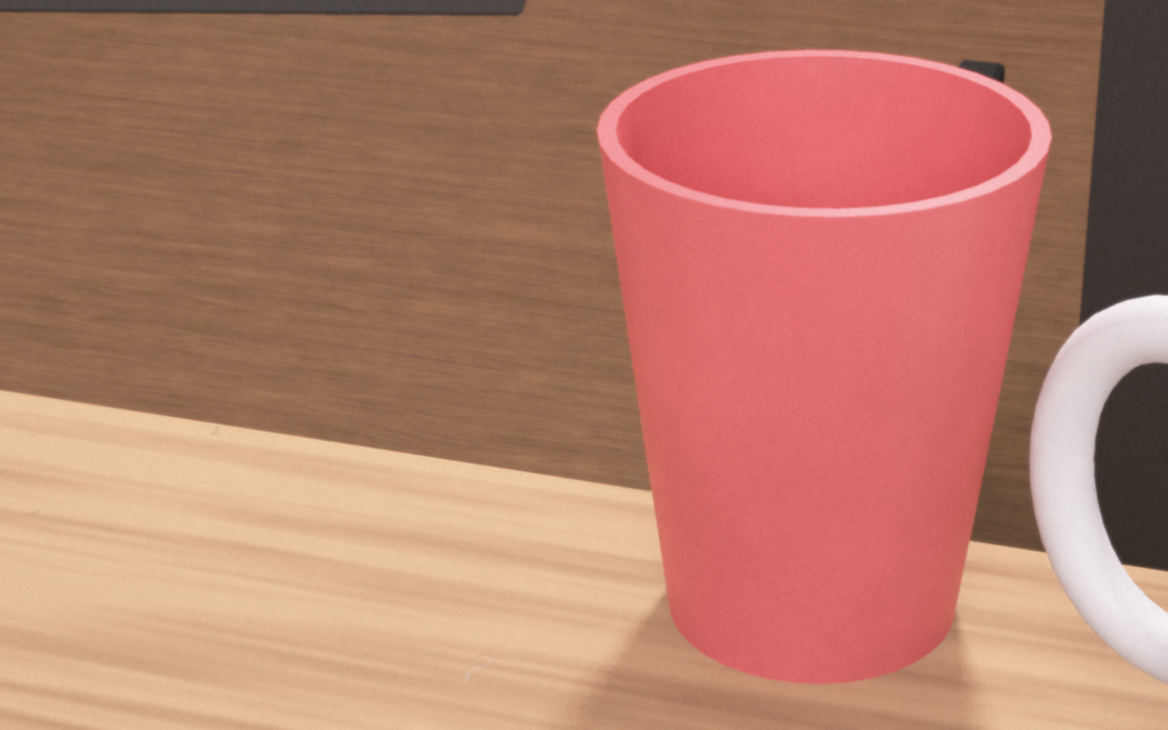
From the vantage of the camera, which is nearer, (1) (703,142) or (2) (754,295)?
(2) (754,295)

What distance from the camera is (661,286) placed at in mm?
380

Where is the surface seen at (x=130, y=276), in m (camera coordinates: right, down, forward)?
(-0.486, -0.094, 2.568)

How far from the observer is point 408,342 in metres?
2.411

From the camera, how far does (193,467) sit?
0.482 meters

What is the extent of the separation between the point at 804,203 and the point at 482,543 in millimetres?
89

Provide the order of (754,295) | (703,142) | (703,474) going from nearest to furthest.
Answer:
(754,295) → (703,474) → (703,142)

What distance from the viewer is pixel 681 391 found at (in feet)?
1.276

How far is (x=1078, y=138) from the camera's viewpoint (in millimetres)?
2857

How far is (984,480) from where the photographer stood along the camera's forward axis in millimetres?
2139

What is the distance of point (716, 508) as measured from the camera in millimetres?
397

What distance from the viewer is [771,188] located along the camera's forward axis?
42.9 centimetres

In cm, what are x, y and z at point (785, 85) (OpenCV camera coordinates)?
(3.6, -4.9, 42.3)

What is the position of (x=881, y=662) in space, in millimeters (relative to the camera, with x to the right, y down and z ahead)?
(51, 51, 410)

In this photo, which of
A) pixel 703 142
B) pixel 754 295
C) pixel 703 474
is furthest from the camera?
pixel 703 142

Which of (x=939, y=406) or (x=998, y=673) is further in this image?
(x=998, y=673)

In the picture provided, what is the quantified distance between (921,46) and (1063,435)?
9.319 ft

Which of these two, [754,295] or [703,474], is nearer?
[754,295]

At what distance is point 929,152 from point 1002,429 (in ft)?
6.021

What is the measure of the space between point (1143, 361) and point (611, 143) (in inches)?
3.59

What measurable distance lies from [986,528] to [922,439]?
5.608 ft

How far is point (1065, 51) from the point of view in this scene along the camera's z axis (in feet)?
10.258

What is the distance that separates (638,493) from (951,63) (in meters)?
2.701
